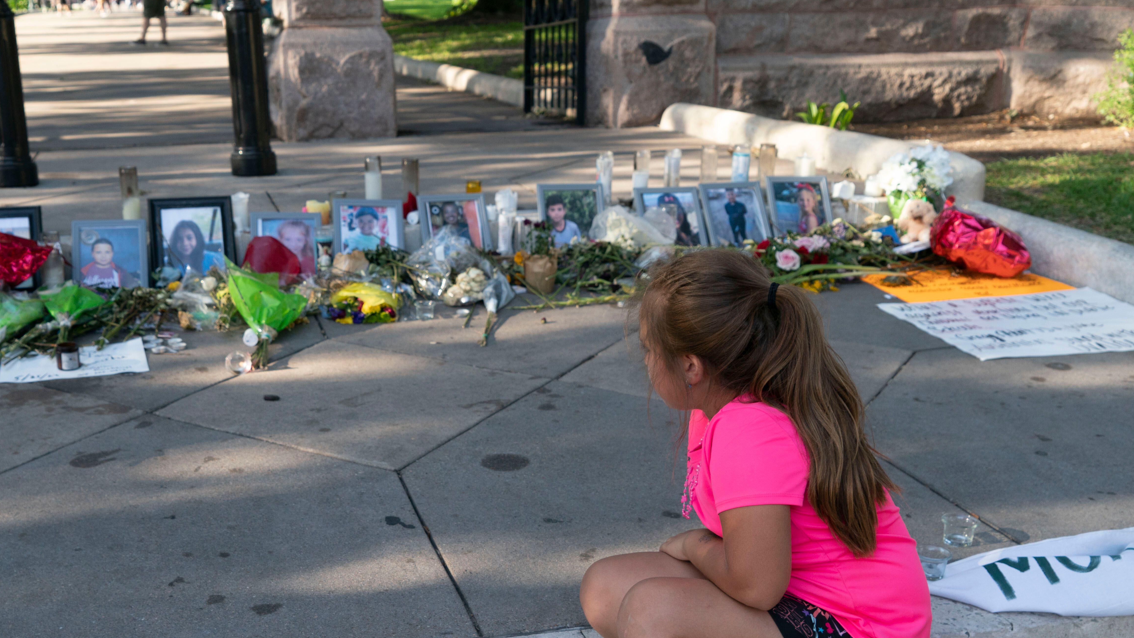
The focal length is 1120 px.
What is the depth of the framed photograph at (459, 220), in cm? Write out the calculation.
Endpoints: (420, 221), (488, 221)
Actual size ≈ 36.1 cm
Size in the image = 488 - 420 = 68 px
Distance = focal length · actual size / size in the image = 1120 · 36.1 / 68 = 594.6 cm
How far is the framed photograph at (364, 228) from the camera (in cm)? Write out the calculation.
Endpoints: (333, 225), (403, 225)
Actual size ≈ 36.7 cm
Size in the image = 403 - 333 = 70 px
Distance = focal length · actual size / size in the image = 1120 · 36.7 / 70 = 587.2 cm
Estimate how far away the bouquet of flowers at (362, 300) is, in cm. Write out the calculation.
Endpoints: (329, 302), (399, 302)
Actual size ≈ 32.8 cm
Size in the image = 399 - 329 = 70 px
Distance = focal length · actual size / size in the image = 1120 · 32.8 / 70 = 524.8 cm
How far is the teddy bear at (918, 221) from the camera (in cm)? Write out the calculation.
Endpoints: (916, 199), (916, 241)
Actual size ≈ 22.8 cm
Size in the image = 241 - 199 = 42 px
Distance = focal length · actual size / size in the image = 1120 · 22.8 / 42 = 608.0 cm
